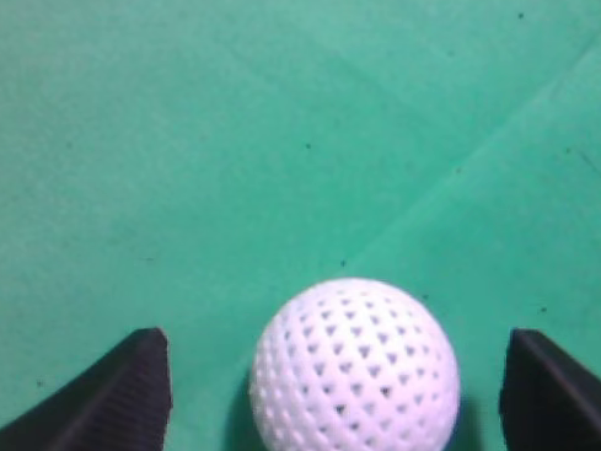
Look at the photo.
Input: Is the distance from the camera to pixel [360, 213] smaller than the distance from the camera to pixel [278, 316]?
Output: no
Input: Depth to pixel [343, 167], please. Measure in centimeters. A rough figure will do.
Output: 14
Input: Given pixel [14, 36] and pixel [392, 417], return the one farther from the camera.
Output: pixel [14, 36]
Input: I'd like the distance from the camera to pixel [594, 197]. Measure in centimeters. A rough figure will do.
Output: 14
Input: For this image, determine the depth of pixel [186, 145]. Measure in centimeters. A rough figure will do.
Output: 13
